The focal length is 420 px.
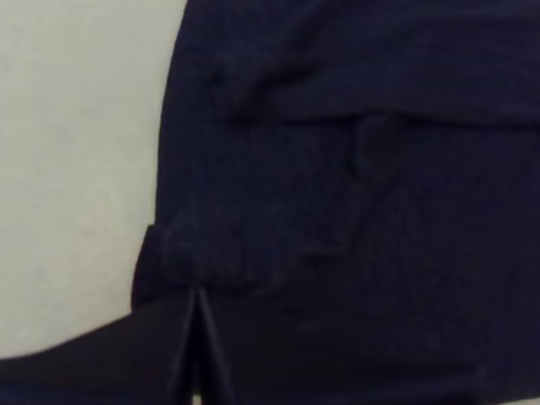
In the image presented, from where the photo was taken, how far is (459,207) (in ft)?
0.665

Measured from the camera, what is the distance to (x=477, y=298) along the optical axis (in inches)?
7.39

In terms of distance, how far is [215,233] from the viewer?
0.596ft

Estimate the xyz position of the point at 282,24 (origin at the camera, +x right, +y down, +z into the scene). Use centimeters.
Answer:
(1.0, -10.1, 22.5)

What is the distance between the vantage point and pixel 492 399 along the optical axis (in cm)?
17.0

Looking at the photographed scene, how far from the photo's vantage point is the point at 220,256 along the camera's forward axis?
17.8 cm

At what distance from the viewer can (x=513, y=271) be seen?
19.6 cm

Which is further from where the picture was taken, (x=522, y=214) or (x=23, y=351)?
(x=522, y=214)

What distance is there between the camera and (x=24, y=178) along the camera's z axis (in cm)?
18.0

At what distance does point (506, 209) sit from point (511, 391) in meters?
0.097

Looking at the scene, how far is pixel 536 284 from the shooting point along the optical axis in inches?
7.68

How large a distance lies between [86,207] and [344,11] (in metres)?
0.185

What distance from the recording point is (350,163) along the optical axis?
0.202 m

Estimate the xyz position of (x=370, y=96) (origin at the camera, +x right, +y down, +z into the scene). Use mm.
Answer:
(55, -55, 214)

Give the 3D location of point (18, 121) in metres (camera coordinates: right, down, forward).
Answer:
(-0.131, -0.043, 0.190)

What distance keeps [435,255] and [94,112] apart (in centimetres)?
18.5

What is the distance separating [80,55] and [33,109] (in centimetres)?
4.3

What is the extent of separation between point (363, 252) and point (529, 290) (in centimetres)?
10.4

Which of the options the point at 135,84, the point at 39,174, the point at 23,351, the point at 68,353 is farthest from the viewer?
the point at 135,84

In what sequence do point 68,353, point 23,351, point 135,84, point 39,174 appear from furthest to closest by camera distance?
point 135,84
point 39,174
point 23,351
point 68,353

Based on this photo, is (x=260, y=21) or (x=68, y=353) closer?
(x=68, y=353)

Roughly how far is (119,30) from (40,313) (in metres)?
0.163

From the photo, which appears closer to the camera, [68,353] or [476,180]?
[68,353]
